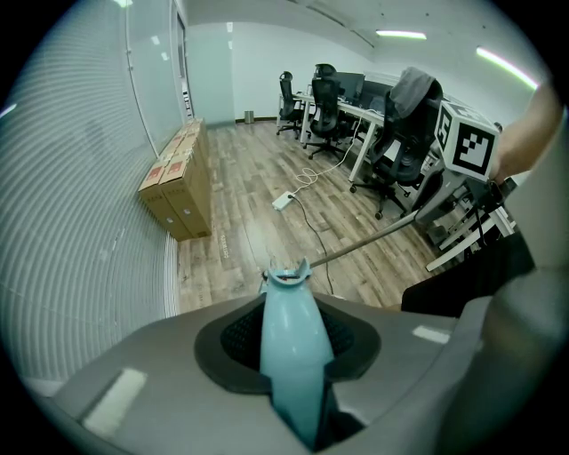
From the viewpoint of this photo, point (180,231) is 0.734 metres away.
In this image, point (248,151) is behind point (401,177) by roughly 0.888 metres.
The real-world distance between point (401,177) and point (231,194) is approximately 1.434 metres.
Measured from the camera, point (226,127) is 2.584 metres away.
From the viewpoint of this photo, point (231,194) is 1.127 metres away.
Of point (348,295) and point (365,261), the more remote from the camera is point (365,261).
Going straight from point (226,127) to point (348,295) covers 3.755 metres.
